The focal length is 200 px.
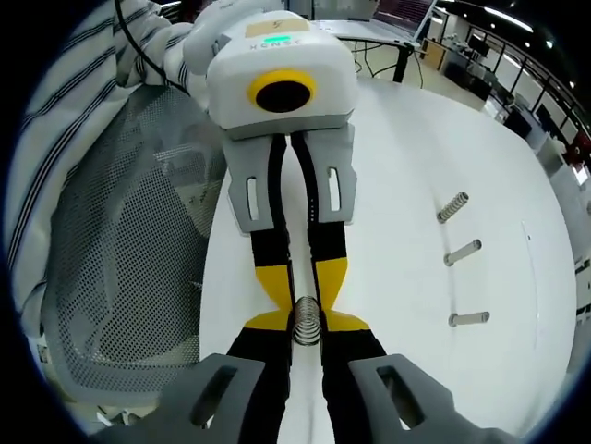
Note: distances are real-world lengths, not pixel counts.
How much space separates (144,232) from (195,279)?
8.9 cm

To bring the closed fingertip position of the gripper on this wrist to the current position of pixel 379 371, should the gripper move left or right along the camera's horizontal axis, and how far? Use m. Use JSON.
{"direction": "right", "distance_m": 0.023}

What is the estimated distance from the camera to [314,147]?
112mm

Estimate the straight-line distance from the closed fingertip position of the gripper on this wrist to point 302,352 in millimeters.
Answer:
72

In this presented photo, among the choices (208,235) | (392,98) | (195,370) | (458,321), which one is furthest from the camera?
(392,98)

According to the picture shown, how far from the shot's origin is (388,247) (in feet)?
0.676

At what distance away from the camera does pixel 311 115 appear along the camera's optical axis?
89 millimetres

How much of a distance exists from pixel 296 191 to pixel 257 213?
128 millimetres

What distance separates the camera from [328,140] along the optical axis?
111 millimetres

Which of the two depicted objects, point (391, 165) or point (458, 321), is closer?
point (458, 321)

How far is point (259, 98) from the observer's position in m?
0.065

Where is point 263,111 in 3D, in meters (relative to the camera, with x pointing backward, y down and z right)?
(-0.079, -0.054, -0.019)

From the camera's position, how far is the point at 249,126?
0.306 ft

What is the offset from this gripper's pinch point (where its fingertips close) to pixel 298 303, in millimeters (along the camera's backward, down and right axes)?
(-1, -9, -8)

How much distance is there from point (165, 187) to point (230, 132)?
0.167m

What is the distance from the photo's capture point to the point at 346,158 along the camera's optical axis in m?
0.114

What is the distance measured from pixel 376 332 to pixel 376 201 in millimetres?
154

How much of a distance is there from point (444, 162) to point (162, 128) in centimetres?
44.5

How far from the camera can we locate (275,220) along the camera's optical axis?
0.388 feet

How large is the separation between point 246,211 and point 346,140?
0.076 m

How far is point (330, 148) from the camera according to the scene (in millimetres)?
112

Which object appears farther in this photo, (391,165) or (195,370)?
(391,165)

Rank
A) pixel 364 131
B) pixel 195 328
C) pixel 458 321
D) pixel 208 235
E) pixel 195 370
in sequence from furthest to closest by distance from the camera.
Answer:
pixel 364 131
pixel 208 235
pixel 195 328
pixel 458 321
pixel 195 370

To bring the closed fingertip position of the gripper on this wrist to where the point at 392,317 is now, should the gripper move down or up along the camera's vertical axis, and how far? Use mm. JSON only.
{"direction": "down", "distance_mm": 34}

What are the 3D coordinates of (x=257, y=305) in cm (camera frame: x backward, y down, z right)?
(-18.3, 8.1, -4.7)

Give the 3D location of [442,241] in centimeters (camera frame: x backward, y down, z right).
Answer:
(-20.6, 2.1, 17.9)

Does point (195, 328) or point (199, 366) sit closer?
point (199, 366)
